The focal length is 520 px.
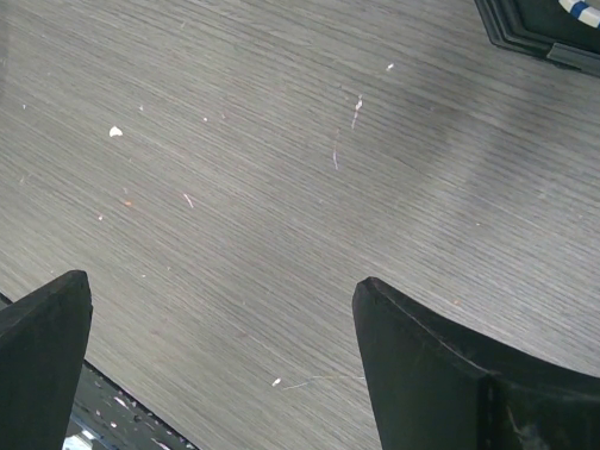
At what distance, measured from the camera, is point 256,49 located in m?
0.26

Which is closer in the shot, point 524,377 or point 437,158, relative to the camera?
point 524,377

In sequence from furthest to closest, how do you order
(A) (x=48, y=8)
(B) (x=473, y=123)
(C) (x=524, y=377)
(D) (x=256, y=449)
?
(D) (x=256, y=449) > (A) (x=48, y=8) > (B) (x=473, y=123) > (C) (x=524, y=377)

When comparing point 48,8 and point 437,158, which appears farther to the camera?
point 48,8

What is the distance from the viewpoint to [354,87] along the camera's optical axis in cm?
24.9

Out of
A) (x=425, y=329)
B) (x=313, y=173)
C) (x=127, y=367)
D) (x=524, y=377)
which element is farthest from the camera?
(x=127, y=367)

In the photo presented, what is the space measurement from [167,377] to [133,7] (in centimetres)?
24.6

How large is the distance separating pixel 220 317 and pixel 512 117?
198mm

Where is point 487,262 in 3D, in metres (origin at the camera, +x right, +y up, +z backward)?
(0.085, -0.017, -0.251)

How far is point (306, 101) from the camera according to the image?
0.26 metres

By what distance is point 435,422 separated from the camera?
9.6cm

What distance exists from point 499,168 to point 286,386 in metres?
0.18

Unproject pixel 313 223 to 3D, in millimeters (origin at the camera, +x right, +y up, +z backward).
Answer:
(6, 1, -279)

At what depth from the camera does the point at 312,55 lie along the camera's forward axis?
0.25 m

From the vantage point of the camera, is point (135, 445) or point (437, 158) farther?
point (135, 445)

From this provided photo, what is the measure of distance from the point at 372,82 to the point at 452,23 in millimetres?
41

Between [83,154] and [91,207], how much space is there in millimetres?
37

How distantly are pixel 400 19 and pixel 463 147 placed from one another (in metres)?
0.06

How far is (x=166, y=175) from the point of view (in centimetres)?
30.7

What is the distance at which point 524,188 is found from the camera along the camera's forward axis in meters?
0.23

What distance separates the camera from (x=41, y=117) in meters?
0.33

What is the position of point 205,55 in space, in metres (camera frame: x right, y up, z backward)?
(-0.051, 0.091, -0.272)

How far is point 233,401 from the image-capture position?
13.45 inches
